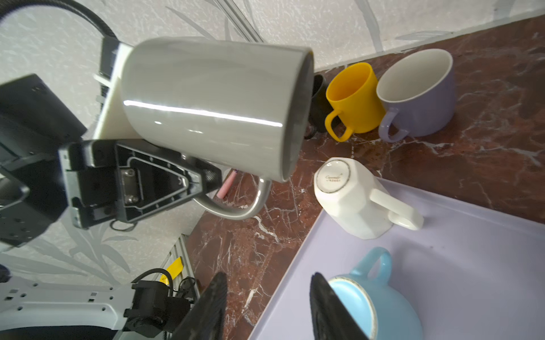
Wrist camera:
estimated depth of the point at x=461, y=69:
12.3 inches
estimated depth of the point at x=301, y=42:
24.4 inches
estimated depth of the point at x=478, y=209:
8.5 inches
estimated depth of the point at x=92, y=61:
20.5 inches
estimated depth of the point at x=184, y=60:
4.3 inches
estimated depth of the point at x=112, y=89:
5.7 inches
